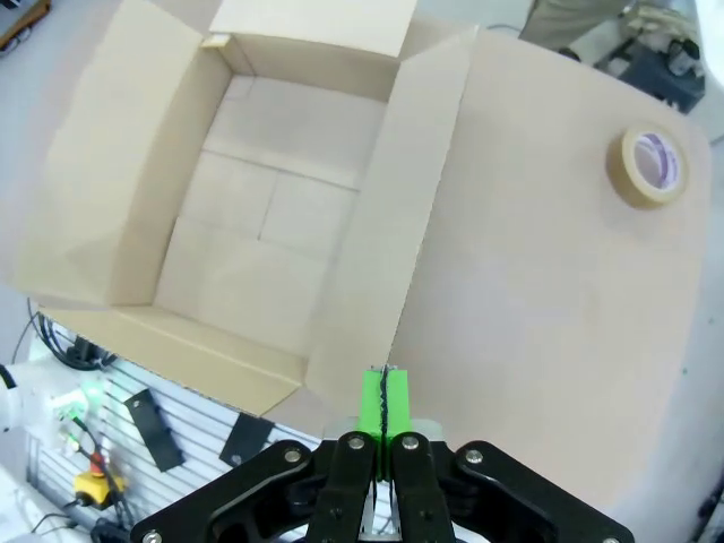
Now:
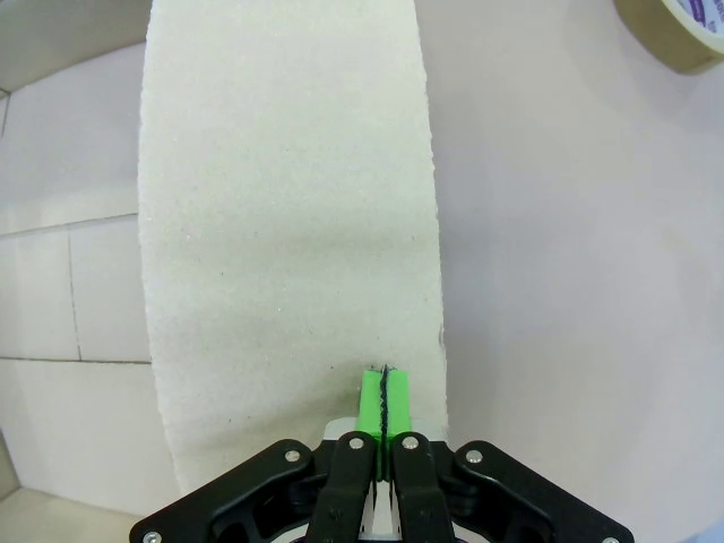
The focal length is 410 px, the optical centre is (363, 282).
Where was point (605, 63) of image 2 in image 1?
[581, 190]
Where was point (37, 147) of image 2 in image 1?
[271, 119]
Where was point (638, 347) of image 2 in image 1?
[550, 341]
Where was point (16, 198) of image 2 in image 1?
[246, 140]
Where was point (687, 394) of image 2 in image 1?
[577, 386]
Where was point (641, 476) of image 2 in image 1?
[537, 427]
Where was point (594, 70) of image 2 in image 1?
[572, 192]
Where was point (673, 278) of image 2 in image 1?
[582, 313]
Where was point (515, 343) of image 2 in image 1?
[483, 308]
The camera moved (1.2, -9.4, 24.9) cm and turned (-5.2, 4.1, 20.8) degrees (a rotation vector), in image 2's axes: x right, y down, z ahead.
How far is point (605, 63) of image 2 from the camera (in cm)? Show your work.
In image 1: (581, 190)
Lens distortion: too large to triangulate
Estimated depth ≈ 22.0 cm
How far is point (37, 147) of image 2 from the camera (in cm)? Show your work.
In image 1: (271, 119)
Lens distortion: too large to triangulate
Estimated depth ≈ 22.5 cm
